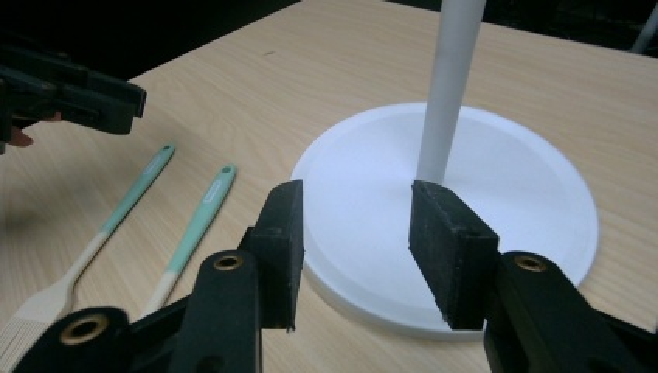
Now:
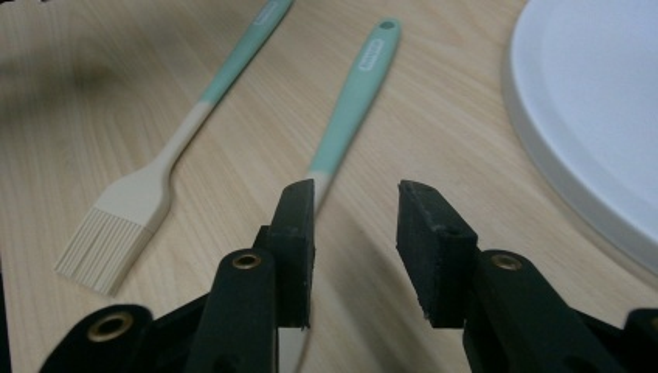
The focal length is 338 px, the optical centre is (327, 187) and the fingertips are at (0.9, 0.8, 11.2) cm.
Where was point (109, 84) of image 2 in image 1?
[34, 224]
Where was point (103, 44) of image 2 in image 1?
[31, 193]
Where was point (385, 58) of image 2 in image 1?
[222, 192]
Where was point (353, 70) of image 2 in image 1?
[201, 202]
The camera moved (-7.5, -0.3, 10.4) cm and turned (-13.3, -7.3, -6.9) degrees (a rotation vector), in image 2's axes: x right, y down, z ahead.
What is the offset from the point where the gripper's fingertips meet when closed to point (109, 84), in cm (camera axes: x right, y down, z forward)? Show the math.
Same point in image 1: (34, 224)
Lens distortion: small
Without the rotation = (34, 224) rotated by (13.3, 7.3, 6.9) degrees = (102, 115)
Disparity in y = 115 - 84 = 31 px
Pixels from centre = 115 - 187 = -72 px
Depth = (focal length · move down - pixels from centre · move ahead) / disparity = (338 · (-0.3) - (-72) · 10.4) / 31 = (-101.4 - (-748.8)) / 31 = 647.4 / 31 = 20.9 cm
Right of the camera = (x - centre x) · depth / focal length = (109 - 327) · 20.9 / 338 = -13.5 cm
Down from the camera = (y - centre y) · depth / focal length = (84 - 187) · 20.9 / 338 = -6.4 cm
From the fingertips = (right, down, depth) - fingertips = (-13.5, -6.4, 20.9) - (0.9, 0.8, 11.2) = (-14.4, -7.2, 9.7) cm
Is that point where the fingertips would close? no
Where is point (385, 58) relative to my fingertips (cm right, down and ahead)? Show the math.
Same point in image 1: (222, 192)
Lens distortion: small
Without the rotation = (222, 192) rotated by (13.3, 7.3, 6.9) degrees = (270, 103)
Disparity in x = 270 - 385 = -115 px
Pixels from centre = 270 - 327 = -57 px
Depth = (focal length · move right - pixels from centre · move ahead) / disparity = (338 · (-7.5) - (-57) · 10.4) / (-115) = (-2535 - (-592.8)) / (-115) = -1942.2 / (-115) = 16.9 cm
Right of the camera = (x - centre x) · depth / focal length = (385 - 327) · 16.9 / 338 = 2.9 cm
Down from the camera = (y - centre y) · depth / focal length = (58 - 187) · 16.9 / 338 = -6.4 cm
From the fingertips = (right, down, depth) - fingertips = (2.9, -6.4, 16.9) - (0.9, 0.8, 11.2) = (2.0, -7.2, 5.7) cm
Is that point where the fingertips would close? no
